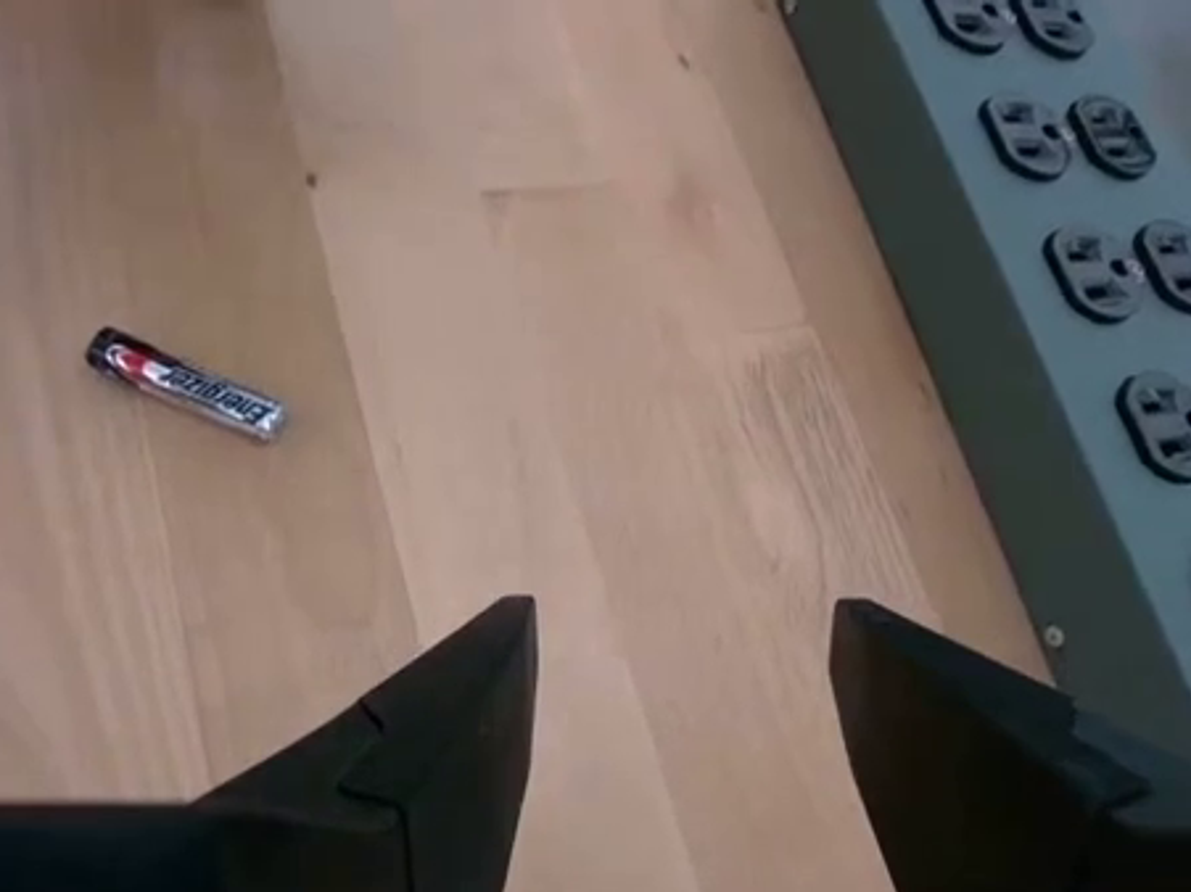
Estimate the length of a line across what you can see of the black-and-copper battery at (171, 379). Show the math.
Actual size ≈ 4.5 cm
Opposite edges: (90, 343), (281, 427)
Size in pixels = √((281 − 90)² + (427 − 343)²) = 209 px
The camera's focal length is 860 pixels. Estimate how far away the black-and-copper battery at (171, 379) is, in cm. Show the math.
Depth = focal length × actual size / size in pixels = 860 × 4.5 / 209 = 18.5 cm
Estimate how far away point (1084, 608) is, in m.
0.23
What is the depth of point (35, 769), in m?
0.16
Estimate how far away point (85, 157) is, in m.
0.21
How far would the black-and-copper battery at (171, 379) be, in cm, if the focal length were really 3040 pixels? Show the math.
Depth = focal length × actual size / size in pixels = 3040 × 4.5 / 209 = 65.5 cm
